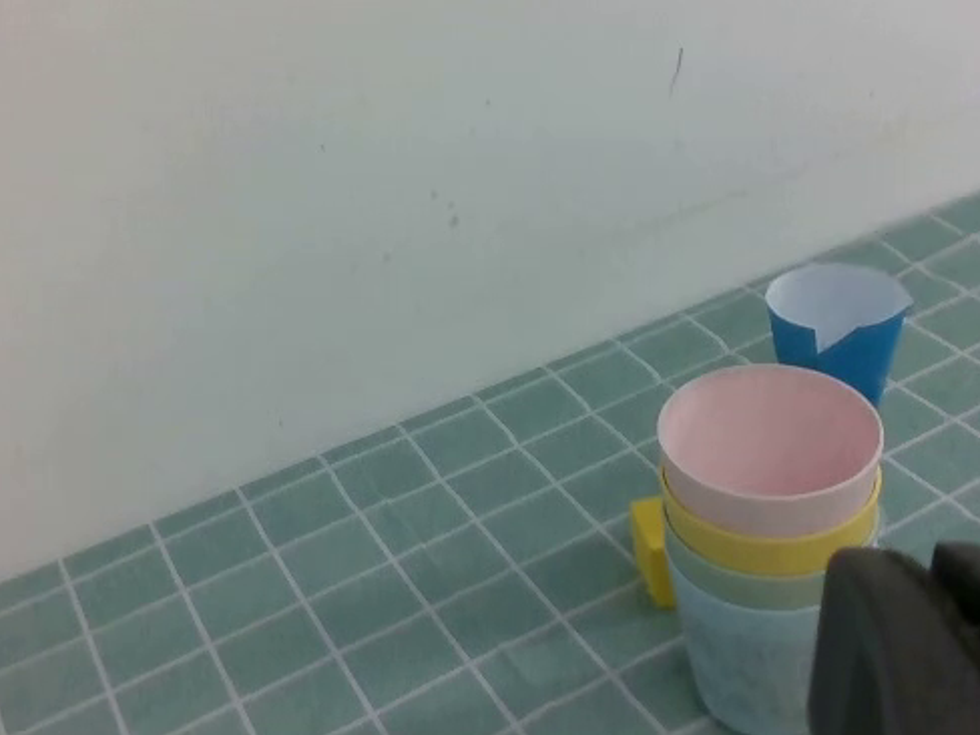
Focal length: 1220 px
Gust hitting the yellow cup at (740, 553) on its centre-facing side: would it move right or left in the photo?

Right.

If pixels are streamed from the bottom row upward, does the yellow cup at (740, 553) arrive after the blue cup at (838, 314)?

No.

